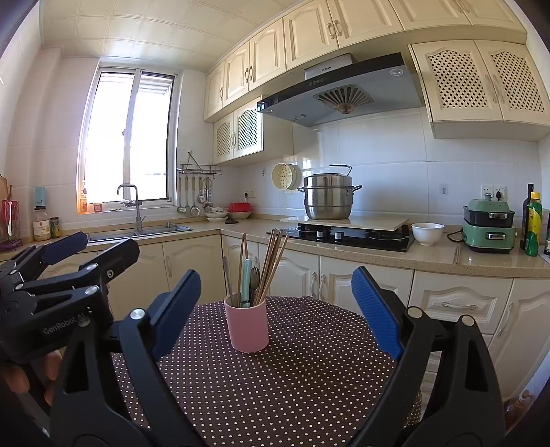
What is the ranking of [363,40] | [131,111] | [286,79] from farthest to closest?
[131,111], [286,79], [363,40]

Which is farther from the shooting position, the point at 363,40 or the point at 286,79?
the point at 286,79

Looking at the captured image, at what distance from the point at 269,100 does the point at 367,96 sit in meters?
0.569

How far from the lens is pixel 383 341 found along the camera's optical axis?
0.233 feet

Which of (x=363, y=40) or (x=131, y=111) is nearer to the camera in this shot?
(x=363, y=40)

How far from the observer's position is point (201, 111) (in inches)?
72.56

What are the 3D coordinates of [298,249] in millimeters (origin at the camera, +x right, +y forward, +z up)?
(103, 950, -172)

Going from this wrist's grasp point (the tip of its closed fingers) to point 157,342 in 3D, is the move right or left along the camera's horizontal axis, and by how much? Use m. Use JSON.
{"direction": "left", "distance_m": 0.048}

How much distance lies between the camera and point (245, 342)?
0.346 m

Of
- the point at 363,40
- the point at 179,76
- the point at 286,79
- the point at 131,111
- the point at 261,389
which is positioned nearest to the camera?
the point at 261,389

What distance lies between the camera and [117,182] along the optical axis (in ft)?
4.596

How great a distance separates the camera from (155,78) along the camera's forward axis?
1532mm

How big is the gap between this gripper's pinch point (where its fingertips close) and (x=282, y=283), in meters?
0.980

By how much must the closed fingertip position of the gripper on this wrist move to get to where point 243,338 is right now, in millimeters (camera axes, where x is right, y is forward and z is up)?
(-63, 216, -202)

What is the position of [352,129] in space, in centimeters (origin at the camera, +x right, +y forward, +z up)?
(51.2, 128.4, 55.3)

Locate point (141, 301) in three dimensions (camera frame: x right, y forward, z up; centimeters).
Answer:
(-82.6, 101.1, -54.9)

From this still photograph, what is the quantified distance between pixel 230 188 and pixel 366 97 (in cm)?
154.6

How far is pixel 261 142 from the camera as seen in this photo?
1.467 m

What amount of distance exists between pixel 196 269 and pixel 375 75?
1499 millimetres

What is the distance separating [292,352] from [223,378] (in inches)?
5.71

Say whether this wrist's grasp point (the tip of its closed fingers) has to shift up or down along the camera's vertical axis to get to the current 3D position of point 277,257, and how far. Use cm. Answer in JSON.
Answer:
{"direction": "down", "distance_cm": 5.2}

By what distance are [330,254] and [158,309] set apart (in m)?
0.809

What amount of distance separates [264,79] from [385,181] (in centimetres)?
102.5

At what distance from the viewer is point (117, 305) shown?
896 millimetres

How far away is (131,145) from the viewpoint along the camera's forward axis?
147.6 cm

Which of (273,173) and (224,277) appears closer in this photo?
(224,277)

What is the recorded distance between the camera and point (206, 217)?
191.4 centimetres
